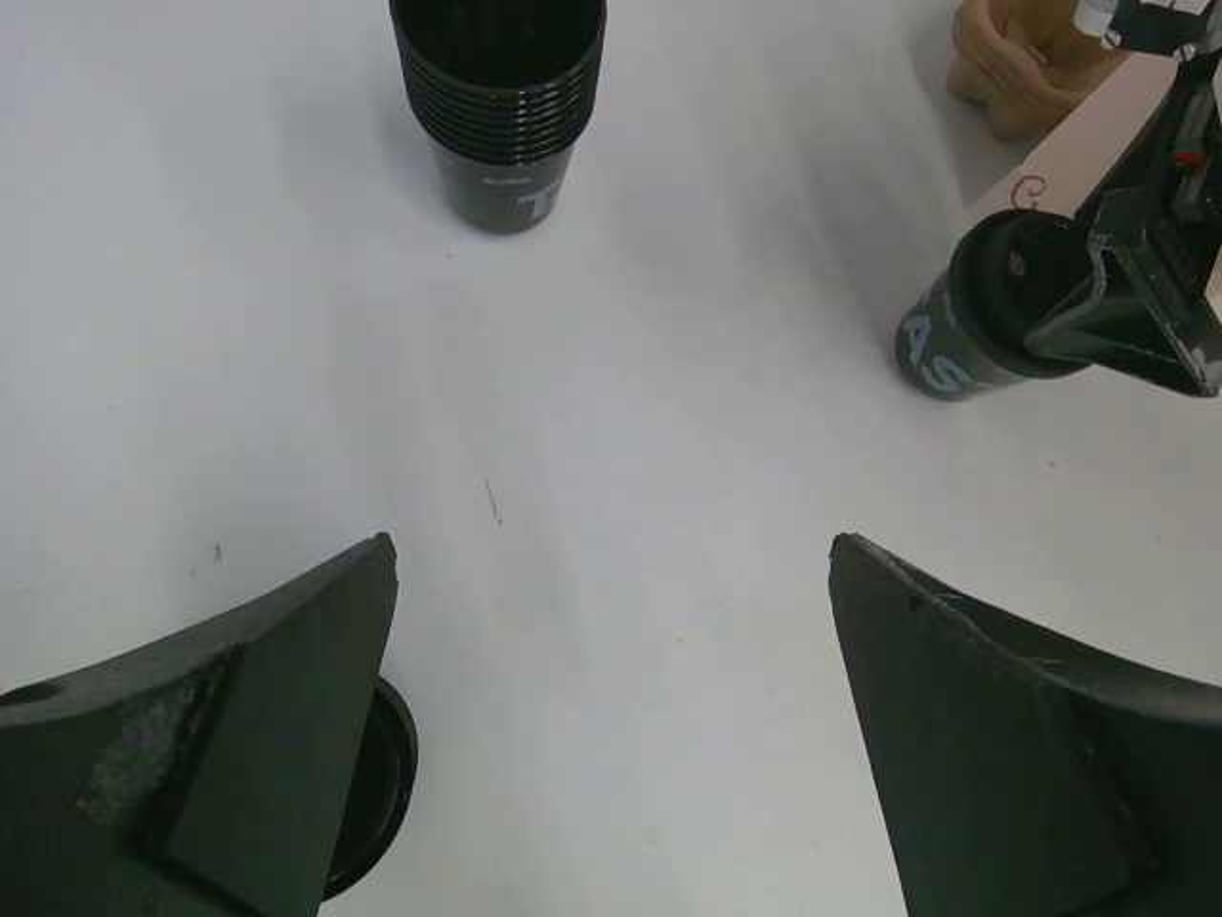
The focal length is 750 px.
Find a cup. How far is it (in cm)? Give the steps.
Position in the image: (499, 71)
Edges: (417, 116), (590, 116)
Apparent size = 590 − 417 = 173 px
Physical size ≈ 7.8 cm
Depth = focal length × physical size ÷ apparent size = 750 × 7.8 ÷ 173 = 33.8 cm
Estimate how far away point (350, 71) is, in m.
0.44
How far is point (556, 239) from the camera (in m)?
0.43
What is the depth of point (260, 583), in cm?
37.2
